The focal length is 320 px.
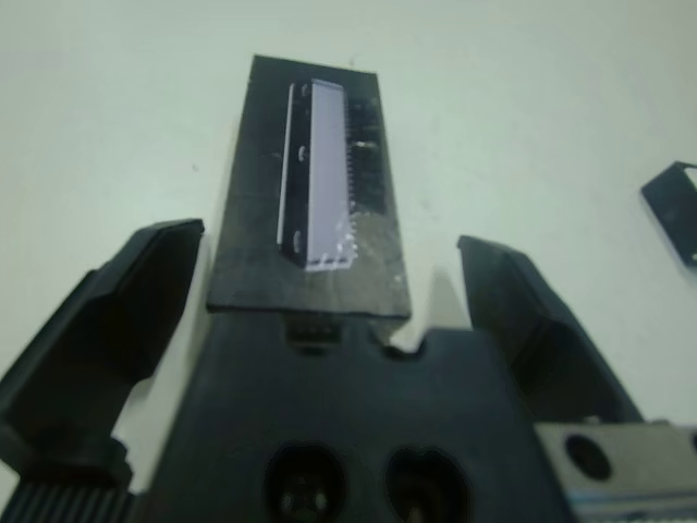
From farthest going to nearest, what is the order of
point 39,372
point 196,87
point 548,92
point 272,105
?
1. point 548,92
2. point 196,87
3. point 272,105
4. point 39,372

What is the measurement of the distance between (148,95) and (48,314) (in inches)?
4.22

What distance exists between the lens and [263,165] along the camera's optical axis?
4.23 inches

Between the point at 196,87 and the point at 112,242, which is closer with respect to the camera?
the point at 112,242

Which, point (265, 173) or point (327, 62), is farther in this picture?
point (327, 62)

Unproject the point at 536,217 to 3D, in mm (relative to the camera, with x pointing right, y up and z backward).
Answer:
(94, 21, -147)

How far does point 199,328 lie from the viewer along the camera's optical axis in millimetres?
98

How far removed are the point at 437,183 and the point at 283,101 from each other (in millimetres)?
76

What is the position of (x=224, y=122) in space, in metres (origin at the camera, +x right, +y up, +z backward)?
(-0.049, 0.064, -0.146)

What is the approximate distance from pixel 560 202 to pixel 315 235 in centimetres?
13.1

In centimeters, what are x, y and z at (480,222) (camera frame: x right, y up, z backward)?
(6.5, 1.8, -14.1)

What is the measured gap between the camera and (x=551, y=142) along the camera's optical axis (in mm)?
178

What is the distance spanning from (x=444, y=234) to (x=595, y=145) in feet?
0.423

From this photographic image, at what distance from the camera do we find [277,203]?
10.1cm

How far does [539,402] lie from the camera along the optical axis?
0.238ft

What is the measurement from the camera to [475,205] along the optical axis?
0.145 m

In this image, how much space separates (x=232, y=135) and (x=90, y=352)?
0.109 meters

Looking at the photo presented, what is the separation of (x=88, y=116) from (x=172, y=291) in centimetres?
10.3

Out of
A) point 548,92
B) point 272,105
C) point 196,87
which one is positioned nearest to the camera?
point 272,105

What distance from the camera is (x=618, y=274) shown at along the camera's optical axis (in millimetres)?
138

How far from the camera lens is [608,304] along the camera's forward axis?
129mm

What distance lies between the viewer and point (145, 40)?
0.548 feet

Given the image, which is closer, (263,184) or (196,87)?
(263,184)
